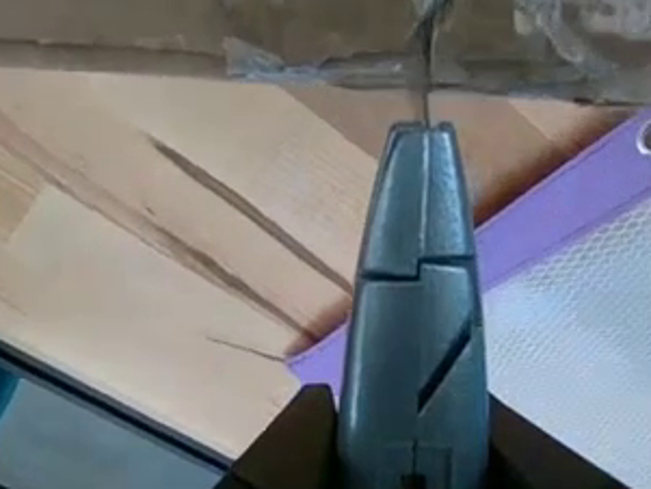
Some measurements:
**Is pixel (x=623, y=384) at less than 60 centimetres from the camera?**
yes

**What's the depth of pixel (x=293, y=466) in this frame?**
7.4 centimetres

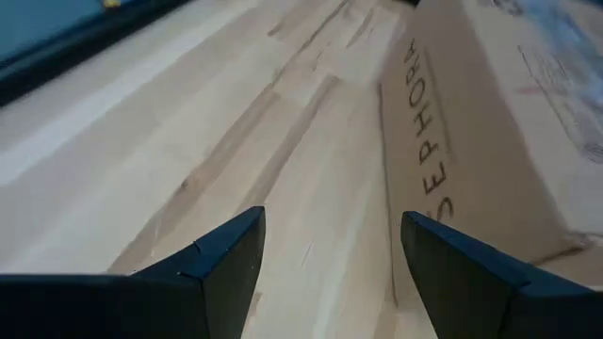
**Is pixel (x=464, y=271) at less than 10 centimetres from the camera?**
yes

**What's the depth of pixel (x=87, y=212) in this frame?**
18.9 centimetres

